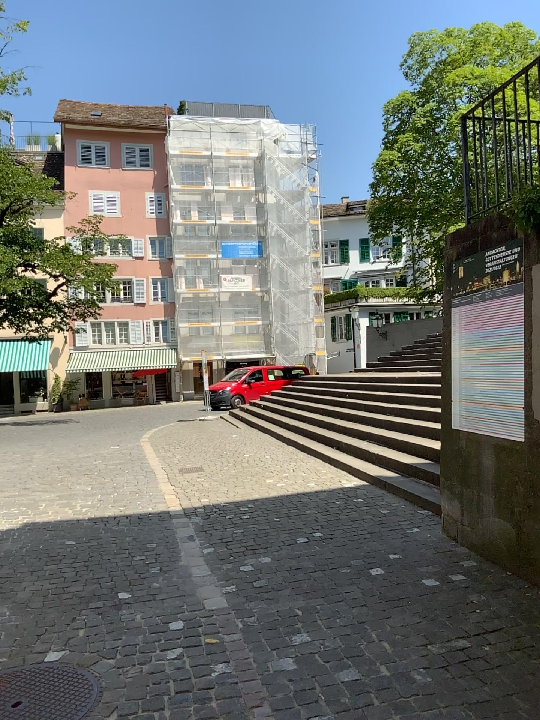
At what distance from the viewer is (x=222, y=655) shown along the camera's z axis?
2990 millimetres

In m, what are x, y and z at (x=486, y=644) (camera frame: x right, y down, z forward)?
(1.05, 1.40, 2.93)

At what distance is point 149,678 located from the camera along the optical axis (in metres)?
2.80

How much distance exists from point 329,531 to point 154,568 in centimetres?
147

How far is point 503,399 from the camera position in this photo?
157 inches

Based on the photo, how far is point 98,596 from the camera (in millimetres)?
3852

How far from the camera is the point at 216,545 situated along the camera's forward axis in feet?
15.7

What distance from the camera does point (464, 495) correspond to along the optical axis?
14.6 feet

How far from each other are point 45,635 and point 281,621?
1303 mm

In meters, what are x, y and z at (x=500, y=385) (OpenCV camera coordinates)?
(1.53, 0.18, 4.00)

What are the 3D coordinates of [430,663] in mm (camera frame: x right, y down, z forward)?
(739, 1420, 2787)

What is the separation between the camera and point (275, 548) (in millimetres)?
4625

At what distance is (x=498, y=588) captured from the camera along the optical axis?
358 cm

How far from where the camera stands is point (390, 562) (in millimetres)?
4152
